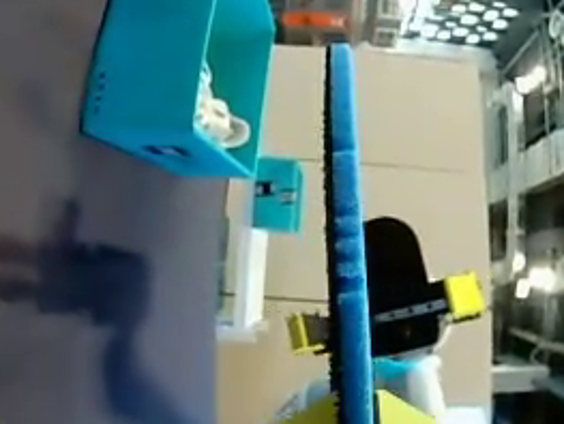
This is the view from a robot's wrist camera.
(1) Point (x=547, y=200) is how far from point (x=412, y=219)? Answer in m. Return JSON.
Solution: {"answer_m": 4.95}
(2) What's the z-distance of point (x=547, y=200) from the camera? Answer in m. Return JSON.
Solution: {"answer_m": 6.07}
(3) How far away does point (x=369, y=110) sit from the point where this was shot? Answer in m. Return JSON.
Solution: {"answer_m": 2.62}
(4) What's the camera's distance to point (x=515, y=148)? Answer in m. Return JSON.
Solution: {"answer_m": 6.82}
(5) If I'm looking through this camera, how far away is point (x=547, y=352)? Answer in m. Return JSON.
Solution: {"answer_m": 5.47}
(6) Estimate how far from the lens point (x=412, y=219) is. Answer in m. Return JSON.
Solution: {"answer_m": 2.41}
